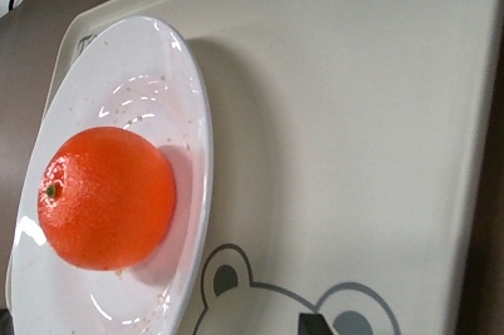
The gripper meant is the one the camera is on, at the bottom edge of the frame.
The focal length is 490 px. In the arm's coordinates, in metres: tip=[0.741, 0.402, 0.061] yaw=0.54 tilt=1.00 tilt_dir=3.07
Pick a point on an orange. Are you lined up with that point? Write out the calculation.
Orange: pixel (107, 188)
Spot straight below the gripper: (275, 326)
Offset right in the image ~ -0.049 m
Offset up in the image ~ 0.061 m
Image right, in the arm's axes = (cos(yaw), sin(yaw)) = (cos(0.54), sin(0.54)) = (0.858, 0.514)
Image up, in the arm's axes = (-sin(yaw), cos(yaw)) = (-0.514, 0.858)
Move = offset right * image right + offset up * image up = -0.049 * (0.858, 0.514) + 0.061 * (-0.514, 0.858) = (-0.073, 0.027) m
New position = tip + move = (0.741, 0.402) + (-0.073, 0.027) = (0.668, 0.429) m
Length of the move = sqrt((-0.073)**2 + 0.027**2) = 0.078 m
Lined up (within 0.02 m)? 0.078 >= 0.02, so no
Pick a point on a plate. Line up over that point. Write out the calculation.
Plate: pixel (93, 330)
Spot straight below the gripper: (275, 326)
Offset right in the image ~ -0.139 m
Offset up in the image ~ 0.002 m
Image right, in the arm's axes = (cos(yaw), sin(yaw)) = (cos(0.54), sin(0.54)) = (0.858, 0.514)
Image up, in the arm's axes = (-sin(yaw), cos(yaw)) = (-0.514, 0.858)
Move = offset right * image right + offset up * image up = -0.139 * (0.858, 0.514) + 0.002 * (-0.514, 0.858) = (-0.120, -0.070) m
New position = tip + move = (0.741, 0.402) + (-0.120, -0.070) = (0.621, 0.332) m
Length of the move = sqrt((-0.120)**2 + (-0.070)**2) = 0.139 m
Lined up to begin with (within 0.02 m)? 0.139 >= 0.02, so no
